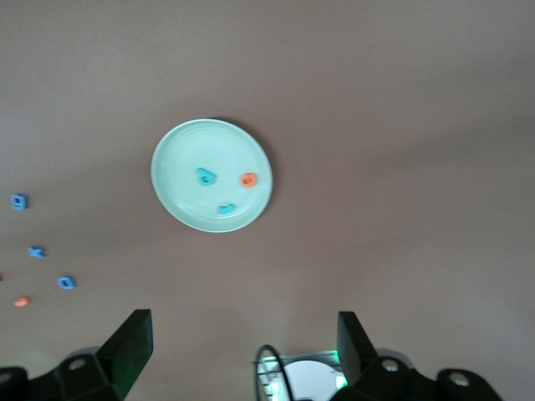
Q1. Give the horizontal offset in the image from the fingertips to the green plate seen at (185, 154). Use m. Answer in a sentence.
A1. I'd say 0.124 metres left.

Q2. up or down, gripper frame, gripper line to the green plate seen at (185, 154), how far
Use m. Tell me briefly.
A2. 0.093 metres up in the tool frame.

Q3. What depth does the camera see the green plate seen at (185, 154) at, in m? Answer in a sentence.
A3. The depth is 0.537 metres.

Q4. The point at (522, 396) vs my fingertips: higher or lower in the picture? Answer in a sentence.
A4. The point at (522, 396) is lower in the picture.

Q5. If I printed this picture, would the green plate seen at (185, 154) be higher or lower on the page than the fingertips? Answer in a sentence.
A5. The green plate seen at (185, 154) is higher in the picture.

